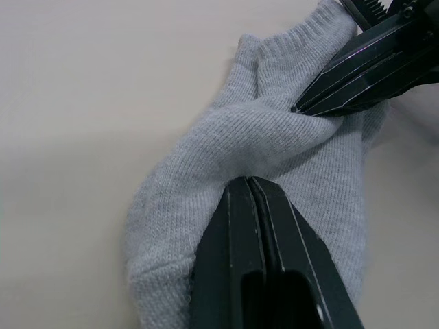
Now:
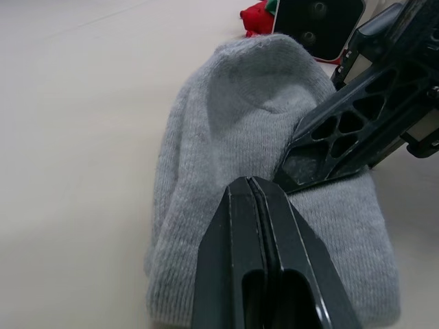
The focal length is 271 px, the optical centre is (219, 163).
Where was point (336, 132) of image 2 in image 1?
moved
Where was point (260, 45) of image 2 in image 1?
out of view
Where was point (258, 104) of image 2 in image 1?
out of view
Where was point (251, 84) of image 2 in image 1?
out of view
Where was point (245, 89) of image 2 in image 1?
out of view
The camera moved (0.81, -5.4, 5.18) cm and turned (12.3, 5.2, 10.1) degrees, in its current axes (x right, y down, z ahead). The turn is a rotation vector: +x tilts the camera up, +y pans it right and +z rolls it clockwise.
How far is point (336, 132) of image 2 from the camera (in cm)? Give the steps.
In image 1: it moved, so can't triangulate
Depth ≈ 10.2 cm
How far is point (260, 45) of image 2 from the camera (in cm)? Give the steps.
In image 1: out of view, so can't triangulate
Depth ≈ 11.9 cm
